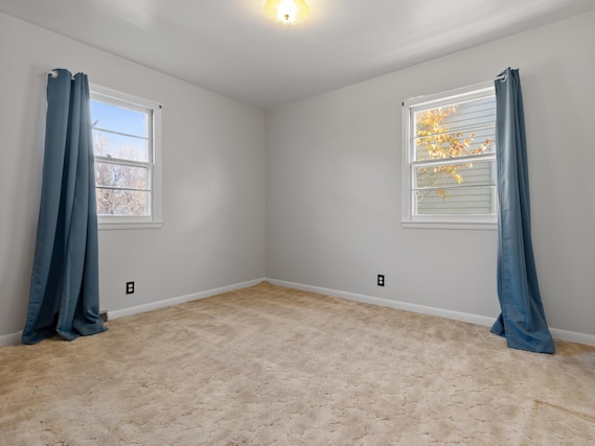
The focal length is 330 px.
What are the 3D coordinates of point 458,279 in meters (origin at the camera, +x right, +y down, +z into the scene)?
(1.55, 0.54, 3.12)

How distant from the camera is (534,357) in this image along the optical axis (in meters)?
2.28

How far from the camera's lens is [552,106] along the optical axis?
8.52 feet

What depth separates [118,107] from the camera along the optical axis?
3.38m

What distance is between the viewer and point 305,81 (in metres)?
3.82

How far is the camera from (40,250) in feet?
8.92

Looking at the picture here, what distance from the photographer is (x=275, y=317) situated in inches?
130

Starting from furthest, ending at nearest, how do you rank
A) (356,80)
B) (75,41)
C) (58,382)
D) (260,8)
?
1. (356,80)
2. (75,41)
3. (260,8)
4. (58,382)

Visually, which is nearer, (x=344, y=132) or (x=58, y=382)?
(x=58, y=382)

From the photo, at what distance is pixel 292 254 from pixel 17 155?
9.89 feet

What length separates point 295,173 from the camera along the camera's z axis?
4.52 m

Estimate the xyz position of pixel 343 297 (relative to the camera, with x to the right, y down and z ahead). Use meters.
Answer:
(0.56, 0.90, 4.00)

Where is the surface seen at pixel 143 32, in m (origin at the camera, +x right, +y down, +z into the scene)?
(-1.30, -1.61, 2.85)

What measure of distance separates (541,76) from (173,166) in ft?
11.9

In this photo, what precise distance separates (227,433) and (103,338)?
173 cm

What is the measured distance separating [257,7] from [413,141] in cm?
196

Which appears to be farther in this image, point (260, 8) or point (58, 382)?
point (260, 8)

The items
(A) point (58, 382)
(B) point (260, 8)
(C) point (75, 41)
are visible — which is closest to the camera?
(A) point (58, 382)

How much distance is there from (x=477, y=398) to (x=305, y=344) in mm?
1239

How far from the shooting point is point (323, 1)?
2.39 meters

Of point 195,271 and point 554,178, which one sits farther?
point 195,271

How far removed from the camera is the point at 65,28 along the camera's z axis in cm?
281

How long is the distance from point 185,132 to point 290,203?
1597mm
